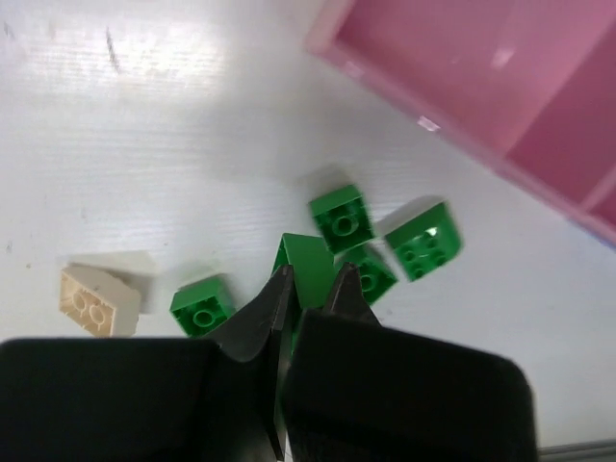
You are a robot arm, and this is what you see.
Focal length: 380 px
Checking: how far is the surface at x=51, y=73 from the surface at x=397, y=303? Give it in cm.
Roughly 25.5 cm in a straight line.
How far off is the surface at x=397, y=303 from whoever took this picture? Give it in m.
It's about 0.285 m away.
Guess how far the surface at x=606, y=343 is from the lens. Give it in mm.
340 mm.
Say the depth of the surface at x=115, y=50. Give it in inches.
About 7.3 in.
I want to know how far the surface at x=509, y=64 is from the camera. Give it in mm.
It's roughly 214 mm from the lens.
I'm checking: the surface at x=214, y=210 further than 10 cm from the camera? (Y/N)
Y
